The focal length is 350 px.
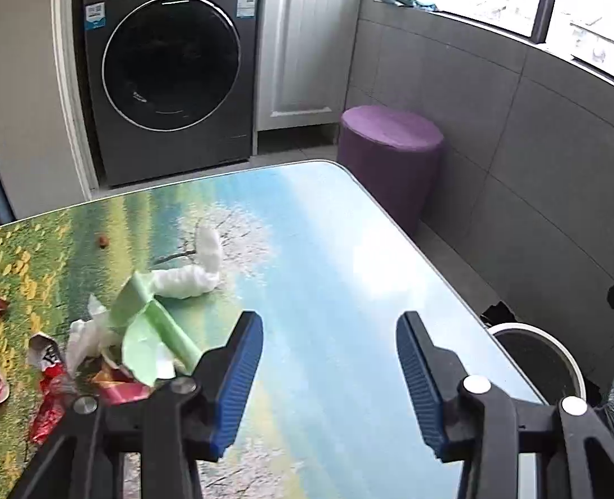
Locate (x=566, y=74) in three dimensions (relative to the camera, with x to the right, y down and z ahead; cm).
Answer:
(58.7, -39.3, 54.3)

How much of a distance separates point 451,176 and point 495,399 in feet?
3.408

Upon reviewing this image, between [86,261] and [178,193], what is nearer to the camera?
[86,261]

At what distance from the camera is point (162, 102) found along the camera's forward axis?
3.360 ft

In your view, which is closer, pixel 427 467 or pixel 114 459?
pixel 114 459

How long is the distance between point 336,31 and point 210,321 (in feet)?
4.200

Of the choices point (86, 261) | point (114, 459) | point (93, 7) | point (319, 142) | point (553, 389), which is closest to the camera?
point (114, 459)

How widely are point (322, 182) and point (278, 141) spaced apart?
1158mm

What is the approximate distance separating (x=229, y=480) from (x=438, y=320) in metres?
0.213

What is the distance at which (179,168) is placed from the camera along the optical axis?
122.4cm

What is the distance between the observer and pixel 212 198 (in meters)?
0.384

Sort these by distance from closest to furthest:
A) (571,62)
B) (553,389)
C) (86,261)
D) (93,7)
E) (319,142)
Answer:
(86,261) → (553,389) → (571,62) → (93,7) → (319,142)

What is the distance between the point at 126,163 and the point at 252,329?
123.2cm

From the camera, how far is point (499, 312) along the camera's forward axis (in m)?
0.862

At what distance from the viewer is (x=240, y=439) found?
0.201m

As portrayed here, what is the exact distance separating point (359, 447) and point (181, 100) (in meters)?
1.158

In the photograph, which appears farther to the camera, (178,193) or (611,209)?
(611,209)

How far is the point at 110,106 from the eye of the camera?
94.7 cm

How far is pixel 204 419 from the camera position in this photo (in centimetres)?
7.4

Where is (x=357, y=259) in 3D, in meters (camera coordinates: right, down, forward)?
(0.049, 0.009, 0.333)

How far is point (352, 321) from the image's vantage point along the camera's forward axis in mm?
279

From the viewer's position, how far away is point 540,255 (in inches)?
29.85

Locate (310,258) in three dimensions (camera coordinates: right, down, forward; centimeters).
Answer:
(0.3, 0.9, 32.8)
